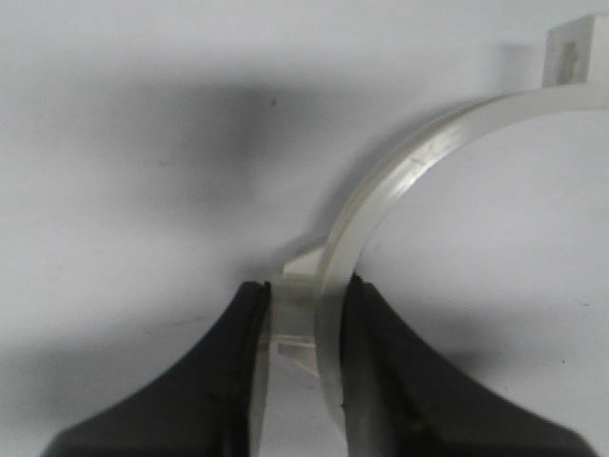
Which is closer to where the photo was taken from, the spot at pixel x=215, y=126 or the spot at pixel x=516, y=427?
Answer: the spot at pixel x=516, y=427
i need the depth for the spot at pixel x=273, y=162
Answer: 13.6 cm
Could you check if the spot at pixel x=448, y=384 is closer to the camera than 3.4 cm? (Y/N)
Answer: N
